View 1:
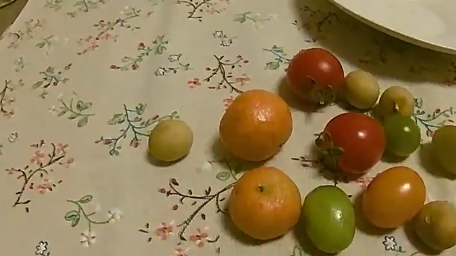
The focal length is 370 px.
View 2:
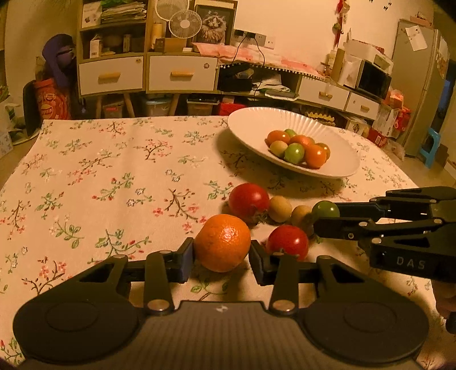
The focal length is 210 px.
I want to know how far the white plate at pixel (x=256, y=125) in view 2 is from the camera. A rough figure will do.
34 cm
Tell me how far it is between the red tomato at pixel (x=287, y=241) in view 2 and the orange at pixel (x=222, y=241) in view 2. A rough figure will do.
6 cm
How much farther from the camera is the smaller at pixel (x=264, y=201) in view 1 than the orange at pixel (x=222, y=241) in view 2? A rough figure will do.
5 cm
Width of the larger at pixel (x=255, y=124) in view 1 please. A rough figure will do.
4 cm
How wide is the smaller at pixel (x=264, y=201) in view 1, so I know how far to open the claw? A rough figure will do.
4 cm
